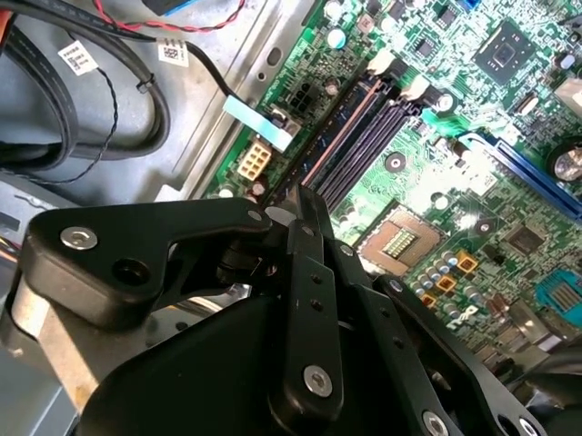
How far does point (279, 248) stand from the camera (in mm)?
113

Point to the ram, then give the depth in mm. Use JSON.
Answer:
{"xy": [339, 135], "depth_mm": 157}

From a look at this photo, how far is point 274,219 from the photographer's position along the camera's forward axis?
5.03 inches

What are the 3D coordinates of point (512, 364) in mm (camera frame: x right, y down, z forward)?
(157, 104, 251)

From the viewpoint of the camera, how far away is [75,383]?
60 millimetres

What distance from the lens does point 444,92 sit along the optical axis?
0.601ft

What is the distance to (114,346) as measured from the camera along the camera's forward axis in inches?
2.51

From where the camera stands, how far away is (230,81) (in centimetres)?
19.1

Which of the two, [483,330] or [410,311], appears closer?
[410,311]

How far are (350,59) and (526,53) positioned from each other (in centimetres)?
8.7

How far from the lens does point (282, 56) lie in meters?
0.182

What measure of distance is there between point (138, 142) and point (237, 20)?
0.087m

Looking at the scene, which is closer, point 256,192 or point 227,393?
point 227,393

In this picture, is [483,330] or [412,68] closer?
[412,68]

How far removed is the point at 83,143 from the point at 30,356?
0.150 meters

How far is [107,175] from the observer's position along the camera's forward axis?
216 millimetres

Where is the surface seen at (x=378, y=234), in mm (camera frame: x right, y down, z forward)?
(54, 11, 221)

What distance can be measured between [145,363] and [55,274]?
22mm
